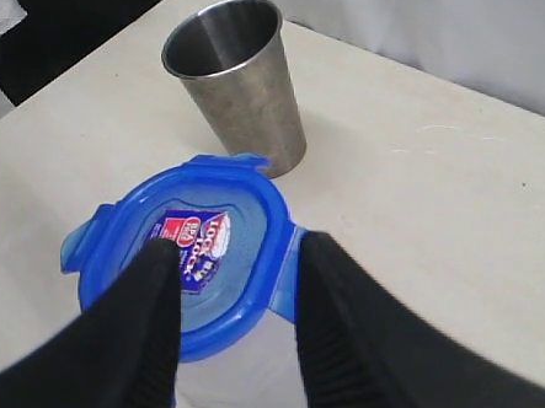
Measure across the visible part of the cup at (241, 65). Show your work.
Actual size ≈ 14.0 cm
Edge pixels: (201, 11), (306, 151)
Size in pixels = √((306 − 201)² + (151 − 11)²) = 175 px
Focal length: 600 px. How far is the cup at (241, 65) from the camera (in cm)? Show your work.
Distance = focal length × actual size ÷ size in pixels = 600 × 14.0 ÷ 175 = 48.0 cm
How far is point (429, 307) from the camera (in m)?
0.371
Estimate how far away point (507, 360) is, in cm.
33.6
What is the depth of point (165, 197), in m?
0.254
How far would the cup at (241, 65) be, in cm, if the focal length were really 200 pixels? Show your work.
Distance = focal length × actual size ÷ size in pixels = 200 × 14.0 ÷ 175 = 16.0 cm
